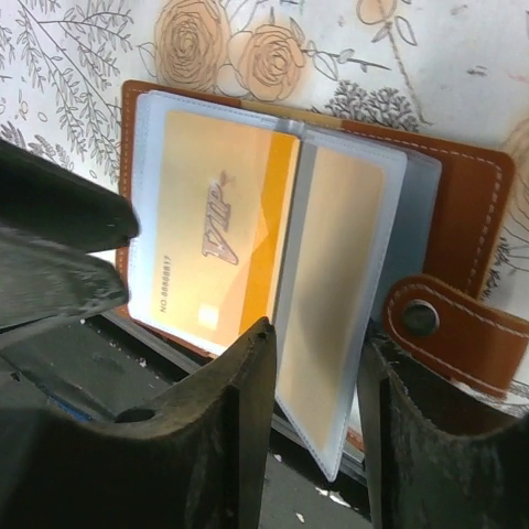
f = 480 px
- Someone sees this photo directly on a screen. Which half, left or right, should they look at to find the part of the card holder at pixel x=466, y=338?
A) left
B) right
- B)
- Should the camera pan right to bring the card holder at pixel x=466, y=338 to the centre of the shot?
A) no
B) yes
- B)
